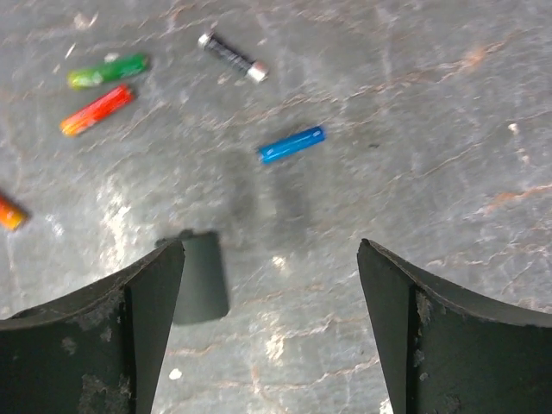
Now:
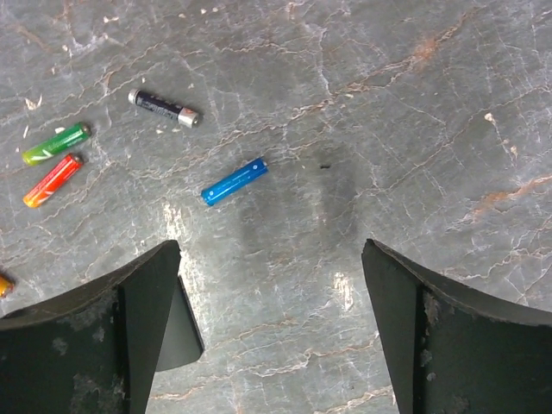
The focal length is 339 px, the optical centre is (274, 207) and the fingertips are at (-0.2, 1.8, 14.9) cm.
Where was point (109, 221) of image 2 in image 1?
[151, 164]
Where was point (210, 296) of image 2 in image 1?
[245, 254]
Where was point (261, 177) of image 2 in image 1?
[316, 146]
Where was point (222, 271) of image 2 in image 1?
[262, 231]
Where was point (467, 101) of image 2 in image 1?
[498, 109]
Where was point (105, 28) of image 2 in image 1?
out of view
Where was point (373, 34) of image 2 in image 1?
[435, 32]
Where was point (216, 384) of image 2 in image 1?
[236, 342]
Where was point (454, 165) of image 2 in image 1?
[479, 163]
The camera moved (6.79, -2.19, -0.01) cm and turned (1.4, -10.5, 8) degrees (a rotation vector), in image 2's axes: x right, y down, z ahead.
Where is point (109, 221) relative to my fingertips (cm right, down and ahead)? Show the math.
In image 1: (151, 164)
Lens distortion: small
With the camera's turn undone = (151, 164) rotated by (-1.4, 10.5, -8) degrees = (214, 187)
Parallax in x = 214 - 109 = 105 px
Pixels from centre = 214 - 274 = -60 px
Depth = (focal length * move right - pixels from centre * move ahead) / parallax = (339 * 6.79 - (-60) * (-0.01)) / 105 = (2301.81 - 0.6) / 105 = 2301.21 / 105 = 21.9 cm
Right of the camera = (x - centre x) * depth / focal length = (109 - 274) * 21.9 / 339 = -10.7 cm
Down from the camera = (y - centre y) * depth / focal length = (221 - 207) * 21.9 / 339 = 0.9 cm
From the fingertips = (right, down, depth) - fingertips = (-10.7, 0.9, 21.9) - (-0.2, 1.8, 14.9) = (-10.5, -0.9, 7.0) cm
Between the fingers? no
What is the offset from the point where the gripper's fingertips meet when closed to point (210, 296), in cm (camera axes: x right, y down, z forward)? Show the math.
In image 1: (245, 254)
Lens distortion: small
With the camera's turn undone = (245, 254) rotated by (-1.4, 10.5, -8) degrees = (315, 262)
Parallax in x = 315 - 210 = 105 px
Pixels from centre = 315 - 274 = 41 px
Depth = (focal length * move right - pixels from centre * move ahead) / parallax = (339 * 6.79 - 41 * (-0.01)) / 105 = (2301.81 - (-0.41)) / 105 = 2302.22 / 105 = 21.9 cm
Right of the camera = (x - centre x) * depth / focal length = (210 - 274) * 21.9 / 339 = -4.1 cm
Down from the camera = (y - centre y) * depth / focal length = (296 - 207) * 21.9 / 339 = 5.7 cm
From the fingertips = (right, down, depth) - fingertips = (-4.1, 5.7, 21.9) - (-0.2, 1.8, 14.9) = (-3.9, 3.9, 7.0) cm
Between the fingers? no
